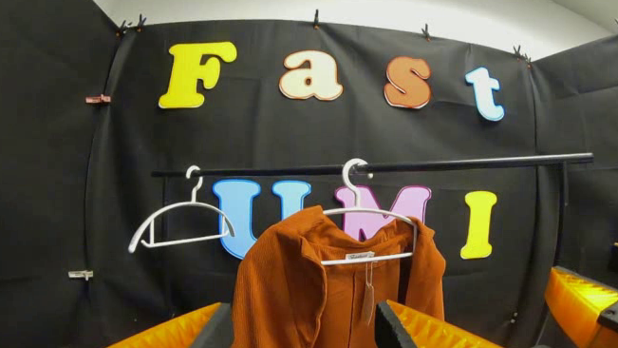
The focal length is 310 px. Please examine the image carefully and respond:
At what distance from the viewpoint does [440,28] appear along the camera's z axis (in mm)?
1171

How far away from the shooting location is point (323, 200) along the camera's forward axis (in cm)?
104.3

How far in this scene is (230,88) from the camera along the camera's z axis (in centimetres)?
108.2

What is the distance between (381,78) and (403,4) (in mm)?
1110

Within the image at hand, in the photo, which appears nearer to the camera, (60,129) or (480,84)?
(60,129)

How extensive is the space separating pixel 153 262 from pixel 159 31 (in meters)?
1.110

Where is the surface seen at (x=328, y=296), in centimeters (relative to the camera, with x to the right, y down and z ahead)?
(3.6, 24.8, 50.3)

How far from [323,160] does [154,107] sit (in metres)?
0.692

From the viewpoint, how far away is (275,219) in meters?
1.020

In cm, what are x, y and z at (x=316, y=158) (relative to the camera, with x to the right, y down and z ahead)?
(2.7, -6.3, 107.3)

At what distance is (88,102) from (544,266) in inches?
79.39

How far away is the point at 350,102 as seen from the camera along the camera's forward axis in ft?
3.628

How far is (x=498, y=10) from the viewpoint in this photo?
66.46 inches

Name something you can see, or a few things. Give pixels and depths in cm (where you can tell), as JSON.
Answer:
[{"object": "black rail", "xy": [383, 167], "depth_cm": 51.1}, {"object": "white hanger", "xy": [365, 236]}, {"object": "rust-orange shirt", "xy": [320, 334]}, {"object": "empty hanger", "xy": [178, 223]}]

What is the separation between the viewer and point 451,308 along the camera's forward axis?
98.7cm

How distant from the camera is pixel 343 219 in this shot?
1026 mm

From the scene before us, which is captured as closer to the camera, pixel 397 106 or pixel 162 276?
pixel 162 276

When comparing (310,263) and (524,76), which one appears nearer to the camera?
(310,263)
